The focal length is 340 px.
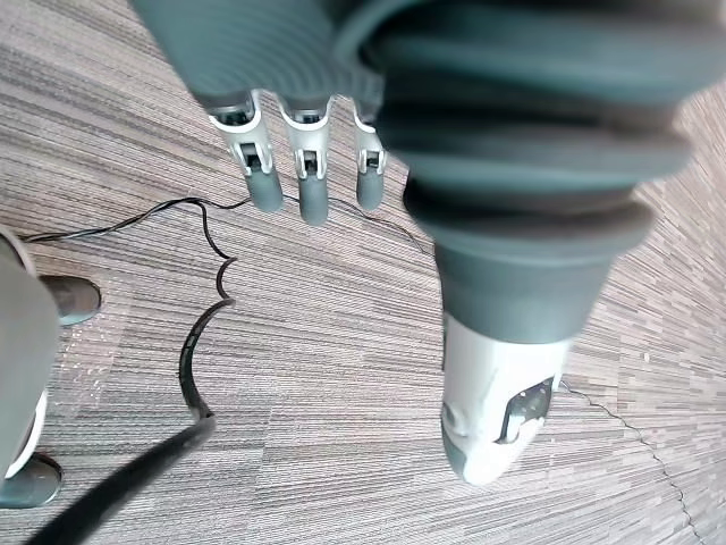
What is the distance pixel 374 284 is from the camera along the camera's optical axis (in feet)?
2.393

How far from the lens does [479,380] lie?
3.04 inches

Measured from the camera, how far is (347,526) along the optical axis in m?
0.695

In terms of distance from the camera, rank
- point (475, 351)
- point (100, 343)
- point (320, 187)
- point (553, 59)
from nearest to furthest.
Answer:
point (553, 59) → point (475, 351) → point (320, 187) → point (100, 343)

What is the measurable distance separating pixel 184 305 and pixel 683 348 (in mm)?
2266

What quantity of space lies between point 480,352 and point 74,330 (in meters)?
0.608

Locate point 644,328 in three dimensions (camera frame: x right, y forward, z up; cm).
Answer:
(118.9, 149.1, -20.1)

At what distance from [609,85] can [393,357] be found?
0.730 m

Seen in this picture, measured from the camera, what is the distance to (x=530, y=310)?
6.4cm

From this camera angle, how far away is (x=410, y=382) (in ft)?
2.554

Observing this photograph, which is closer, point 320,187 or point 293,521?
point 320,187

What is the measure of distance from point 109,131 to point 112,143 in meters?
0.018

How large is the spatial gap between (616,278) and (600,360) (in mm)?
340

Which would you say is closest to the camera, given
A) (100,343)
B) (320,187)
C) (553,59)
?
(553,59)

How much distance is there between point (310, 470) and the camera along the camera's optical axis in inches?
25.78

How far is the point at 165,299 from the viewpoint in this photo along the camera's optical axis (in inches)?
21.19

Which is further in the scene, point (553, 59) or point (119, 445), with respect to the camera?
point (119, 445)

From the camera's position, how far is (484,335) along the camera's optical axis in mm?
72

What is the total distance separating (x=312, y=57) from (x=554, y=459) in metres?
1.323

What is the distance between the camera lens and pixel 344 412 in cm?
69.1

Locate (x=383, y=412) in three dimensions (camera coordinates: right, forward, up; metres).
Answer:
(0.026, 0.741, -0.282)

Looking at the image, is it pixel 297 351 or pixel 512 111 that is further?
pixel 297 351

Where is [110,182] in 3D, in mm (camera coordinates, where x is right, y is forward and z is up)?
(-384, 505, 147)
